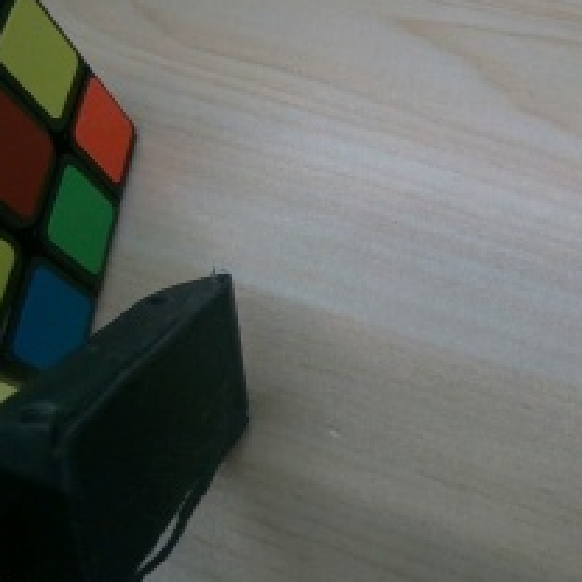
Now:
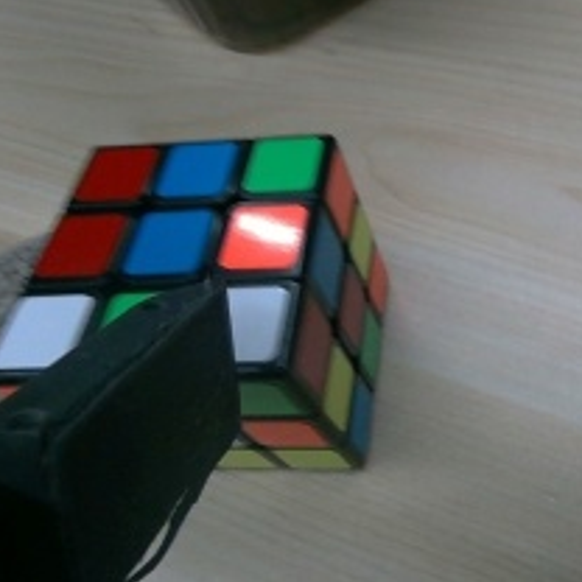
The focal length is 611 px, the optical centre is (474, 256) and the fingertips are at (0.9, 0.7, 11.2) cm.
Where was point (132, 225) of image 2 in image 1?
out of view
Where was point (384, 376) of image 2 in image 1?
[114, 271]
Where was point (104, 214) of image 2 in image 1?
out of view
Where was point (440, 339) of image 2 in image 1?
[200, 218]
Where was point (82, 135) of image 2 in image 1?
out of view
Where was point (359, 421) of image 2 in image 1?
[40, 329]
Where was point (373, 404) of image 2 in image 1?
[95, 310]
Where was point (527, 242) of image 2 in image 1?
[339, 88]
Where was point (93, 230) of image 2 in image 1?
out of view
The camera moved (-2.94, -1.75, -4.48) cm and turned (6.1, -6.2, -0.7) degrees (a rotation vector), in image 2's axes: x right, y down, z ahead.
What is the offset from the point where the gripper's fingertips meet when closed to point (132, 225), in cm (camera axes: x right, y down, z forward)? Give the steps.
Same point in image 1: out of view, so can't triangulate
Estimated depth ≈ 11.9 cm
Right of the camera = (x - centre x) * depth / focal length = (132 - 474) * 11.9 / 611 = -6.7 cm
Down from the camera = (y - centre y) * depth / focal length = (225 - 256) * 11.9 / 611 = -0.6 cm
From the fingertips = (right, down, depth) - fingertips = (-6.7, -0.6, 11.9) - (0.9, 0.7, 11.2) = (-7.6, -1.3, 0.7) cm
Between the fingers? no
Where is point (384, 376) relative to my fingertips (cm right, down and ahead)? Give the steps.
Same point in image 1: (114, 271)
Lens distortion: small
With the camera's turn undone = (114, 271) rotated by (-6.1, 6.2, 0.7) degrees = (195, 330)
Disparity in x = 195 - 384 = -189 px
Pixels from centre = 195 - 474 = -279 px
Depth = (focal length * move right - pixels from centre * move ahead) / disparity = (611 * (-2.94) - (-279) * (-4.48)) / (-189) = (-1796.34 - 1249.92) / (-189) = -3046.26 / (-189) = 16.1 cm
Right of the camera = (x - centre x) * depth / focal length = (384 - 474) * 16.1 / 611 = -2.4 cm
Down from the camera = (y - centre y) * depth / focal length = (376 - 256) * 16.1 / 611 = 3.2 cm
From the fingertips = (right, down, depth) - fingertips = (-2.4, 3.2, 16.1) - (0.9, 0.7, 11.2) = (-3.3, 2.5, 4.9) cm
Between the fingers? no
